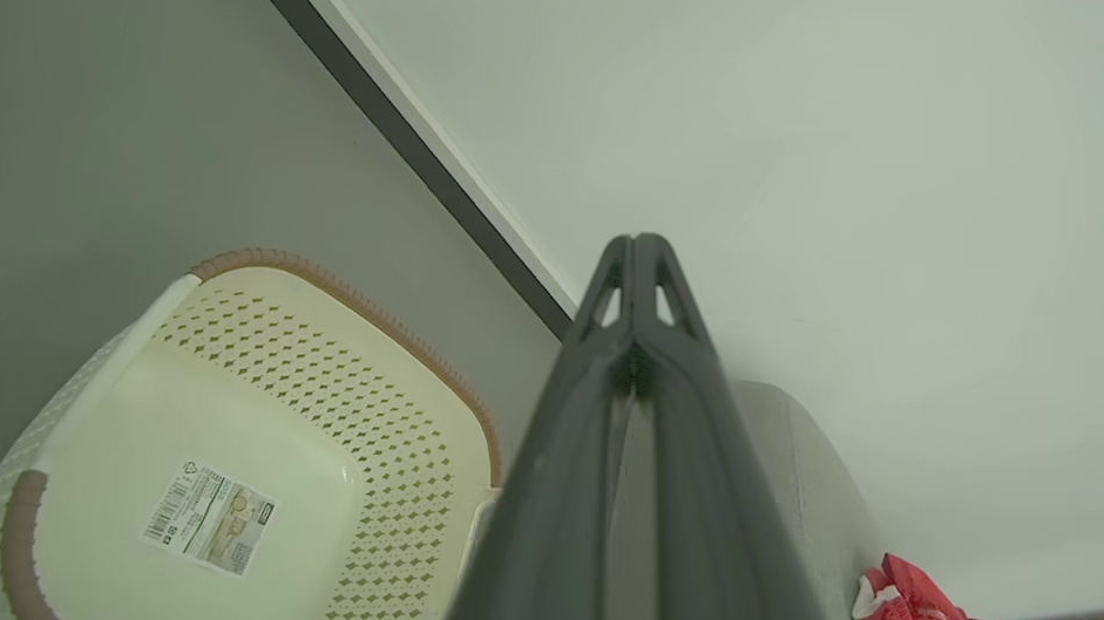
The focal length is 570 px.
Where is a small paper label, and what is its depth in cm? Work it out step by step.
Location: (210, 515)
Edges: (161, 496), (255, 543)
Apparent size = √((255 - 161)² + (543 - 496)²) = 105 px
Physical size ≈ 7.6 cm
Depth = focal length · physical size / apparent size = 570 · 7.6 / 105 = 41.3 cm
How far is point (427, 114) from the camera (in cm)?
62.8
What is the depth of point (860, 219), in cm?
66.9
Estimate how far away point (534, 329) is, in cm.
81.4
